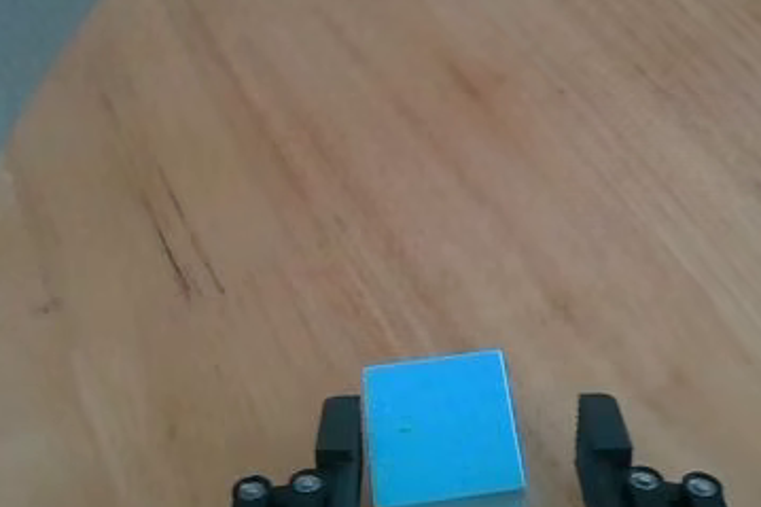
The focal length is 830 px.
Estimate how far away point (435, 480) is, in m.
0.163
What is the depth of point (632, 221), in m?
0.226
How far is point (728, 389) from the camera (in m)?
0.198
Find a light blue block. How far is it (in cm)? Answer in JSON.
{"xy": [444, 442], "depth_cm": 16.7}
